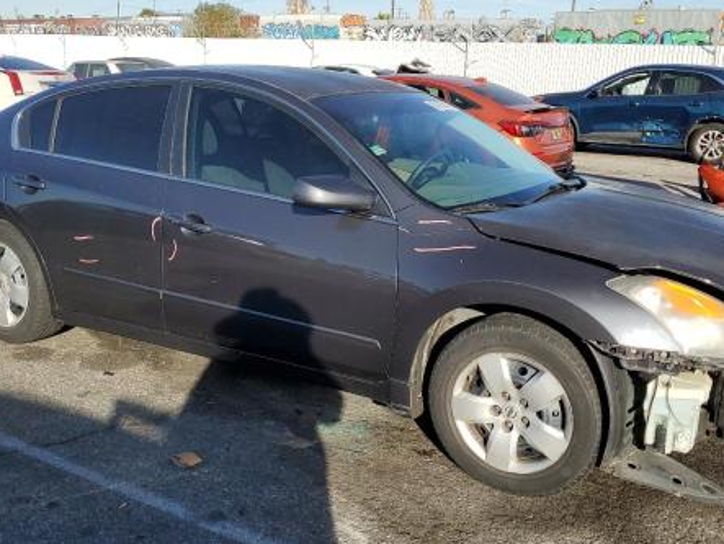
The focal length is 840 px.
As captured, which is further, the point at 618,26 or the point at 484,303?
the point at 618,26

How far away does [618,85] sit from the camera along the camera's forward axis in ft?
50.0

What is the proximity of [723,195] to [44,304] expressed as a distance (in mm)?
6149

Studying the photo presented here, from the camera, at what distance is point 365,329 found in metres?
3.68

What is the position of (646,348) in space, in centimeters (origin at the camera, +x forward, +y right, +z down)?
(311, 105, 28)

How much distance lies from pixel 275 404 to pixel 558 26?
1855 inches

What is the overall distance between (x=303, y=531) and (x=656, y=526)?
1370mm

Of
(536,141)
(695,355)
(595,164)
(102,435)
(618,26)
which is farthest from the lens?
(618,26)

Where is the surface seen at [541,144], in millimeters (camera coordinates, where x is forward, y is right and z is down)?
(10651, 2253, -1597)

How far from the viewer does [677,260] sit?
3.31 meters

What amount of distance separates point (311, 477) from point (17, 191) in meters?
2.49

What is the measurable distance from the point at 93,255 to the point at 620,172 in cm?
1061

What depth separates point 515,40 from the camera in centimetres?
4057

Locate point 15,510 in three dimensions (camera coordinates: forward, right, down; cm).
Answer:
(324, -134, 92)

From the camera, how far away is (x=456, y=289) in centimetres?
344

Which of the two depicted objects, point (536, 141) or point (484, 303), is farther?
point (536, 141)

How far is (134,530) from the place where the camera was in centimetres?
313

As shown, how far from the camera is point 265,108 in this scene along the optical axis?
411 centimetres

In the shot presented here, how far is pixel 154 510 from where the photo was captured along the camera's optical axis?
3.26 meters

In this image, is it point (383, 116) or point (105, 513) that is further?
point (383, 116)

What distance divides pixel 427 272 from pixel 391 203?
358 millimetres

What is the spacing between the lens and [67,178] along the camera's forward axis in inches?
180

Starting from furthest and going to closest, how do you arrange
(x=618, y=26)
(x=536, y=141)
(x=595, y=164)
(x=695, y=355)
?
(x=618, y=26)
(x=595, y=164)
(x=536, y=141)
(x=695, y=355)
